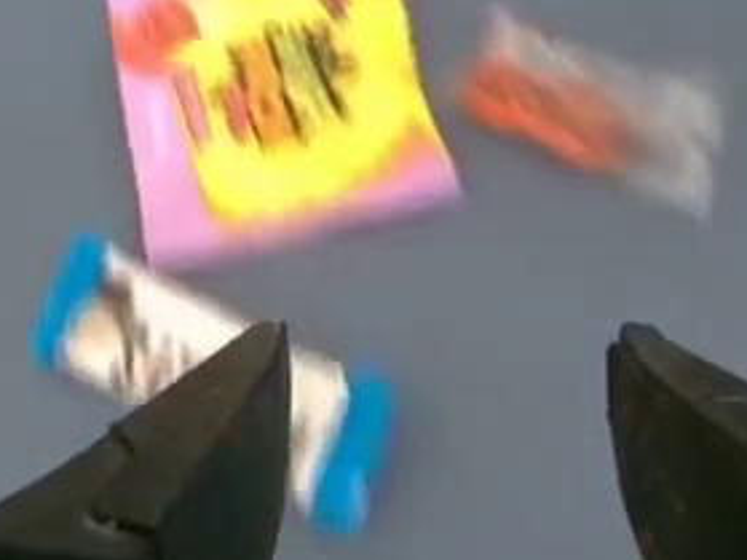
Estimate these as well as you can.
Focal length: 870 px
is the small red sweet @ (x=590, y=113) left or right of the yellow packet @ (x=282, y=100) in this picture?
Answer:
Right
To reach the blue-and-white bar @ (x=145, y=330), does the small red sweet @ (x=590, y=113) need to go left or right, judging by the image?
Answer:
Left
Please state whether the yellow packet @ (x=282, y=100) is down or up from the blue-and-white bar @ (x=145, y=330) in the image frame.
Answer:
Up
